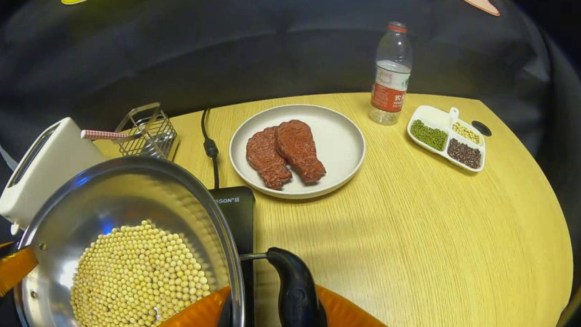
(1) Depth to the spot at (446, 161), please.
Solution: roughly 33.5 cm
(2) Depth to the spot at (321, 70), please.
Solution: roughly 45.8 cm
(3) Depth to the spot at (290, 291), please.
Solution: roughly 10.1 cm
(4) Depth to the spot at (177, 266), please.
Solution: roughly 16.2 cm
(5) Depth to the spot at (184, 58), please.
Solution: roughly 37.7 cm
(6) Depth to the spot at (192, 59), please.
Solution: roughly 38.6 cm
